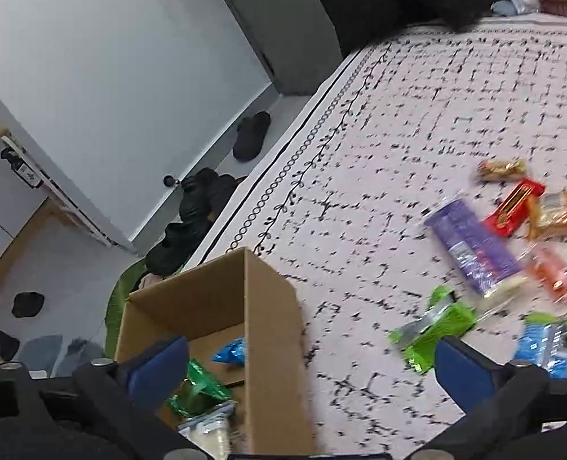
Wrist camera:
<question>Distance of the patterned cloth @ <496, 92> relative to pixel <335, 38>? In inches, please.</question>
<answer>40.9</answer>
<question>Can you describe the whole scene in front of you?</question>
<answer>A table covered with a white cloth with a small dark pattern has several colourful wrapped items scattered on its right side. An open cardboard box with a few wrapped items inside stands at the lower left, and there are dark shoes on the floor beyond the table. Two dark blue gripper fingertips show at the bottom of the view.</answer>
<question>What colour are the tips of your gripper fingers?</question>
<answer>Dark blue</answer>
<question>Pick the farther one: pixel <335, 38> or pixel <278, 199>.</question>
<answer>pixel <335, 38></answer>
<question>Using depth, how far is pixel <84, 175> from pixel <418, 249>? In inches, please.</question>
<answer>46.5</answer>
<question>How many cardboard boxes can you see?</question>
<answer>One</answer>
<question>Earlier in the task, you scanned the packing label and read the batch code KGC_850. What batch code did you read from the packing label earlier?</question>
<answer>The batch code I read was KGC_850.</answer>
